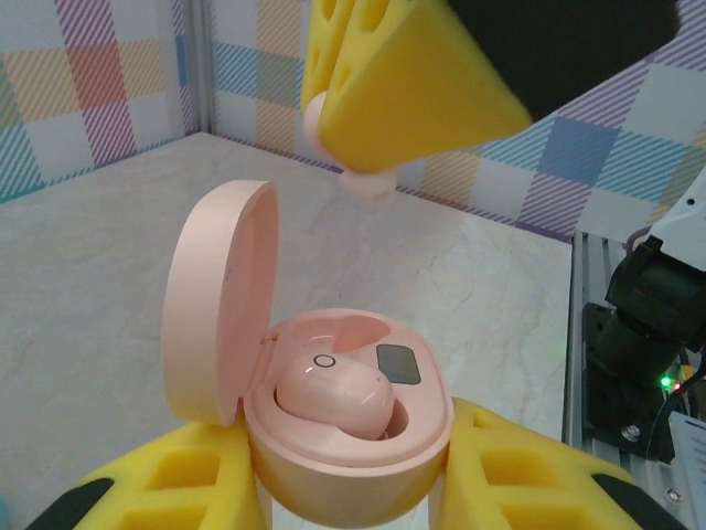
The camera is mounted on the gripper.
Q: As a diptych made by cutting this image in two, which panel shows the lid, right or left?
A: left
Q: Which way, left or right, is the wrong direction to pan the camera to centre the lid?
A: right
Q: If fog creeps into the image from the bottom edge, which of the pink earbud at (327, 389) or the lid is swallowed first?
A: the pink earbud
